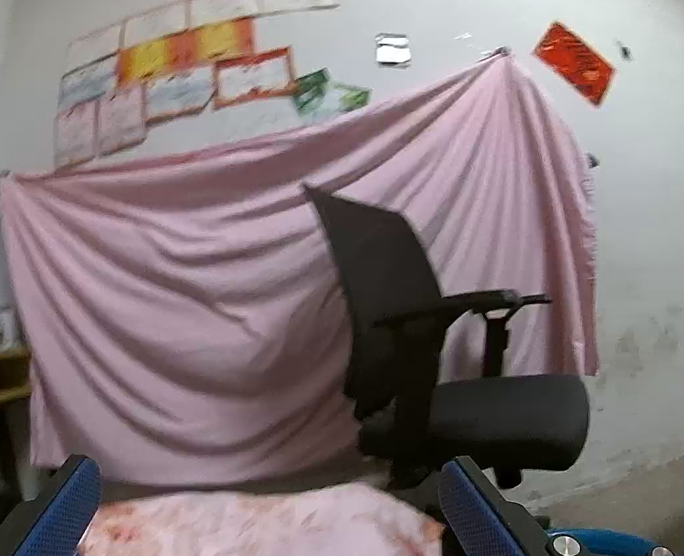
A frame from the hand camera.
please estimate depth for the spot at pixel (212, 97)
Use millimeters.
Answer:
about 1223 millimeters
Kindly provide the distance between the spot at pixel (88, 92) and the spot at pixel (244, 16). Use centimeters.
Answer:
about 65.7 centimeters
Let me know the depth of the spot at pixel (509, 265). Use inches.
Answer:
about 45.2 inches
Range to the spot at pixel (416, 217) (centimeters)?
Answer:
about 114.4 centimeters
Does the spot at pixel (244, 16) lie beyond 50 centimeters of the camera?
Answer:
yes
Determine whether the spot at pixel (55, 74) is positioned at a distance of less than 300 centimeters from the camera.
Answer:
yes
